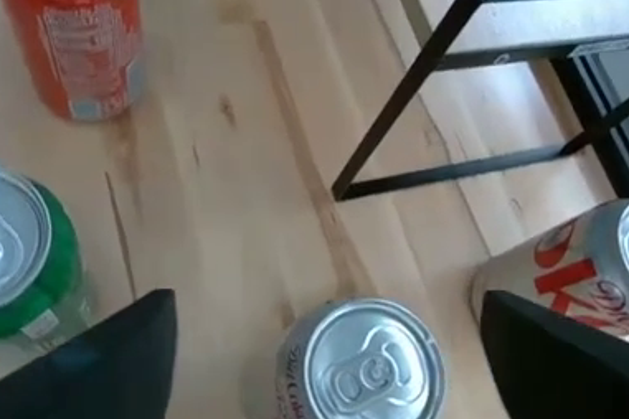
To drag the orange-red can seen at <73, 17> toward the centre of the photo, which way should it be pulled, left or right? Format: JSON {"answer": "right"}
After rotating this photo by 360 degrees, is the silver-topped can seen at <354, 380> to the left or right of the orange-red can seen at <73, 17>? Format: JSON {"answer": "right"}
